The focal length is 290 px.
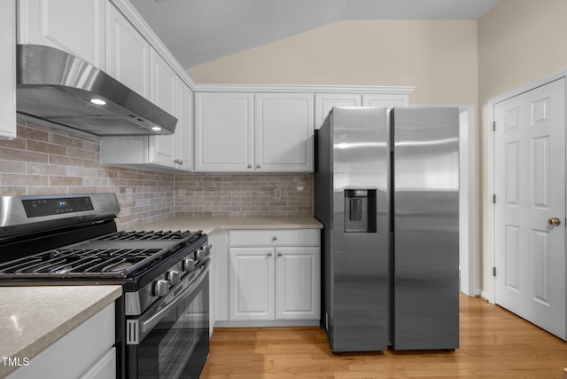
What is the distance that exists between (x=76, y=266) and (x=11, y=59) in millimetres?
736

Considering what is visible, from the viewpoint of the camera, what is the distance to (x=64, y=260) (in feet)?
3.96

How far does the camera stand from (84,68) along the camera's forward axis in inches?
40.7

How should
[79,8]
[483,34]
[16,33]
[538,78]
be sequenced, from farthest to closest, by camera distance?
1. [483,34]
2. [538,78]
3. [79,8]
4. [16,33]

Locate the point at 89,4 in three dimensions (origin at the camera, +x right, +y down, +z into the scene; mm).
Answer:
(-858, -817, 1304)

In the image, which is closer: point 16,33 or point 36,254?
point 16,33

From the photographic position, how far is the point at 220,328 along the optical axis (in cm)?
255

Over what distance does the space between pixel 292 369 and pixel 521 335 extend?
1949 millimetres

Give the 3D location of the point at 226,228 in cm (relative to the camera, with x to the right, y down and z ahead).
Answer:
(-48, 32, 245)

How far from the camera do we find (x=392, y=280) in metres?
2.18

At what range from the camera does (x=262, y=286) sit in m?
2.49

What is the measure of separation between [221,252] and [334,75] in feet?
7.32

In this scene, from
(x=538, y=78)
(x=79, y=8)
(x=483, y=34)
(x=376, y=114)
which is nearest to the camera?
(x=79, y=8)

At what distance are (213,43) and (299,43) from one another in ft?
3.16

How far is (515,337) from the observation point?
240 centimetres

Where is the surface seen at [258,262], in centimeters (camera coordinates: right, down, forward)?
(-21, 61, 248)

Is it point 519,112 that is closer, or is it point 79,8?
point 79,8

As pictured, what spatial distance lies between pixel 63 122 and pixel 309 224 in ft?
6.02

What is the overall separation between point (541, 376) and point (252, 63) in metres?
3.52

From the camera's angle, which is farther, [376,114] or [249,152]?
[249,152]

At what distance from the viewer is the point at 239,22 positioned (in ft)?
8.63

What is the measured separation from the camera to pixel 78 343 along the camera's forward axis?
2.54 feet

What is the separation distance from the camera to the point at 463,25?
3291 mm
